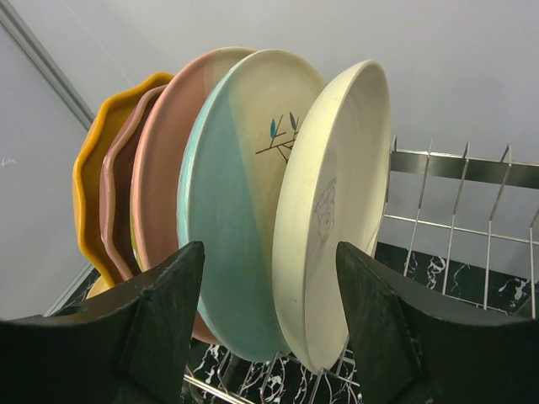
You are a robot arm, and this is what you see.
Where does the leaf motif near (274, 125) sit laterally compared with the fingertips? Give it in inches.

Right: 0.1 inches

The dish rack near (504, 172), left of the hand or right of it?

Right

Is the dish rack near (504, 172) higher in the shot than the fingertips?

Yes

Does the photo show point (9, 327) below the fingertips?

Yes

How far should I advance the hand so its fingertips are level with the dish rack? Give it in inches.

About 4.9 inches

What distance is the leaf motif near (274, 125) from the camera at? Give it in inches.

About 8.5 inches

